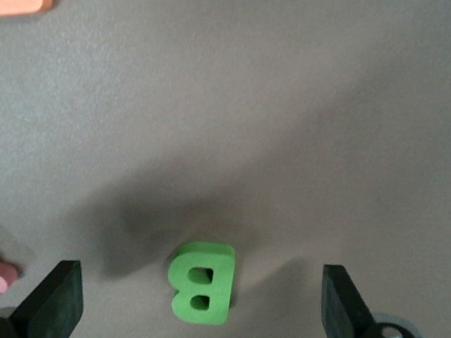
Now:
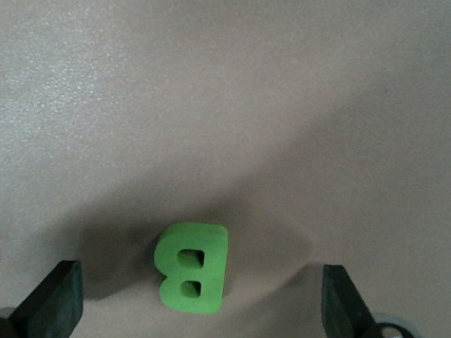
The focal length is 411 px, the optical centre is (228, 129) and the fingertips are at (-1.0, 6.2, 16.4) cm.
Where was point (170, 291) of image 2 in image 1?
[182, 304]
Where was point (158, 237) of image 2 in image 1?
[172, 255]
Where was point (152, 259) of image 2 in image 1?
[166, 274]
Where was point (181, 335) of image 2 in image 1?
out of view
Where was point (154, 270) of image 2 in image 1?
[168, 284]
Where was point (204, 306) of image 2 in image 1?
[212, 318]
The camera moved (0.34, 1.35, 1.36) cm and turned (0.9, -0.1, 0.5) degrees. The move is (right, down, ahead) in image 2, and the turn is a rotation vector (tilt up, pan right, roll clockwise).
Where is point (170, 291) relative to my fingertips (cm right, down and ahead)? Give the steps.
Same point in image 1: (182, 304)
Lens distortion: small
Without the rotation = (182, 304) rotated by (-0.9, 0.1, -0.5) degrees = (184, 312)
Shift in y = 312 - 291 = 21 px
Pixels from centre = 312 - 129 = 183 px
Depth = (focal length * move down - pixels from centre * move ahead) / shift = (411 * 1.35 - 183 * 1.36) / 21 = (554.85 - 248.88) / 21 = 305.97 / 21 = 14.6 cm
Right of the camera = (x - centre x) * depth / focal length = (170 - 228) * 14.6 / 411 = -2.1 cm
Down from the camera = (y - centre y) * depth / focal length = (291 - 129) * 14.6 / 411 = 5.8 cm
Offset = (right, down, depth) - fingertips = (-2.1, 5.8, 14.6) - (-1.0, 6.2, 16.4) = (-1.1, -0.4, -1.8) cm
Between the fingers? yes
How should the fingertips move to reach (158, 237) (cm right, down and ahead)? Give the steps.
Same point in image 1: (172, 255)
Lens distortion: small
Without the rotation = (172, 255) rotated by (-0.9, 0.1, -0.5) degrees = (174, 263)
Shift in y = 263 - 237 = 26 px
Pixels from centre = 263 - 129 = 134 px
Depth = (focal length * move down - pixels from centre * move ahead) / shift = (411 * 1.35 - 134 * 1.36) / 26 = (554.85 - 182.24) / 26 = 372.61 / 26 = 14.3 cm
Right of the camera = (x - centre x) * depth / focal length = (158 - 228) * 14.3 / 411 = -2.4 cm
Down from the camera = (y - centre y) * depth / focal length = (237 - 129) * 14.3 / 411 = 3.8 cm
Offset = (right, down, depth) - fingertips = (-2.4, 3.8, 14.3) - (-1.0, 6.2, 16.4) = (-1.4, -2.4, -2.1) cm
Between the fingers? no
